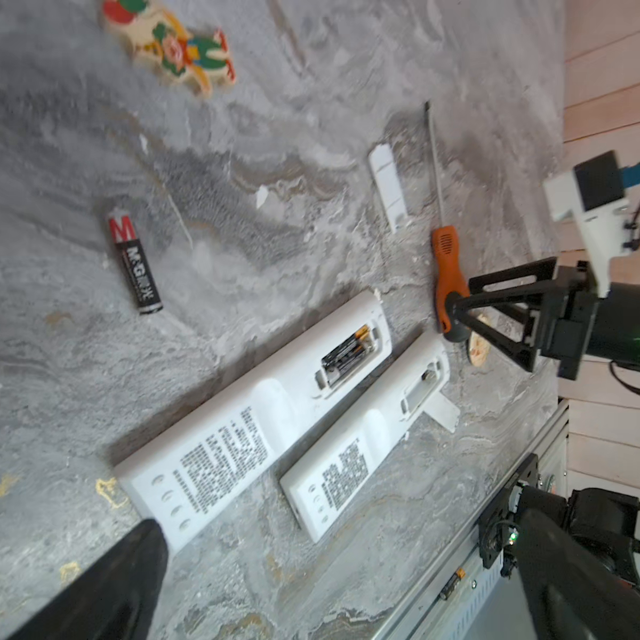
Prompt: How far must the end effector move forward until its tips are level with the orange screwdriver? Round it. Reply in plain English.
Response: The orange screwdriver is 25 cm ahead.

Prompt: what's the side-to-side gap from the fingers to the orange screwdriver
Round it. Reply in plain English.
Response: I'd say 11 cm right.

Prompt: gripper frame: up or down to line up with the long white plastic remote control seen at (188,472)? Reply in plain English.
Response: Go down.

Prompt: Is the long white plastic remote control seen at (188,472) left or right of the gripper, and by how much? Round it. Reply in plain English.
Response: About 7 cm left.

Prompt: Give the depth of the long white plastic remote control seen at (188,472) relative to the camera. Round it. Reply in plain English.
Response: Maybe 17 cm.

